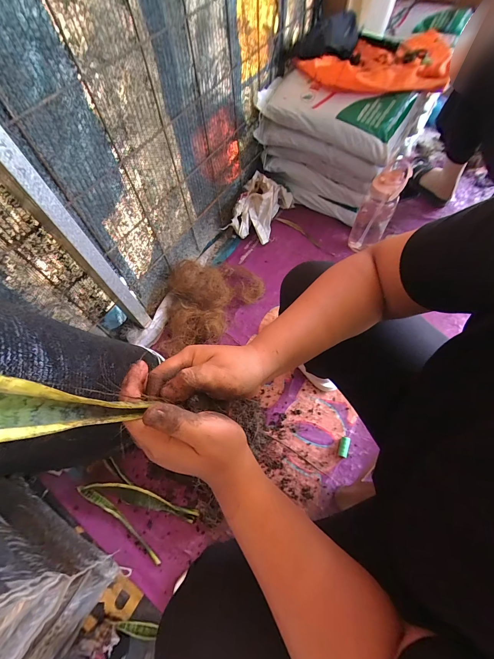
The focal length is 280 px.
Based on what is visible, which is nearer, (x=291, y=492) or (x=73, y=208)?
(x=73, y=208)

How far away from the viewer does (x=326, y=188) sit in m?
1.08

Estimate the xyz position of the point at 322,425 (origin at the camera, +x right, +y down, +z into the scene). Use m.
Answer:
(0.215, 0.272, 0.802)

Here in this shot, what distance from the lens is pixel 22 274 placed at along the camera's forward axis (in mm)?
584

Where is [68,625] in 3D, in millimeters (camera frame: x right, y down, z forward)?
(-342, 567, 543)

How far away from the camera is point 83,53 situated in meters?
0.49

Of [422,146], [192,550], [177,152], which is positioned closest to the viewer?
[192,550]

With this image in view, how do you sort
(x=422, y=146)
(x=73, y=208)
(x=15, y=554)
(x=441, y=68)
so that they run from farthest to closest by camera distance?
(x=422, y=146)
(x=441, y=68)
(x=73, y=208)
(x=15, y=554)

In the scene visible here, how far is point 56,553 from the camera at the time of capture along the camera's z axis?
0.56 metres

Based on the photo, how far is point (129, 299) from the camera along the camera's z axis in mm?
757

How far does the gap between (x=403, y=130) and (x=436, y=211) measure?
37.8 cm

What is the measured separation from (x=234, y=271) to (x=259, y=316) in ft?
0.64

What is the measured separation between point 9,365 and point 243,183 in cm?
103.2

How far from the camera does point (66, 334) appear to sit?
0.48 metres

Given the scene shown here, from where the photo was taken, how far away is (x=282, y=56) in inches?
37.97

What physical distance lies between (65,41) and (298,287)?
55.8 cm

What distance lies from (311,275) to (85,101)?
533mm

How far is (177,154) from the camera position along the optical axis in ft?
2.53

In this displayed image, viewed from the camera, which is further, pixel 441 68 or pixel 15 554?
pixel 441 68

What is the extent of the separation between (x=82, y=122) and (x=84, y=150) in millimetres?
47

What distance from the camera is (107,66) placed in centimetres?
53.2

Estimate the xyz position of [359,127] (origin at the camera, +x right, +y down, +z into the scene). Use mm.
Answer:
(330, -594, 833)
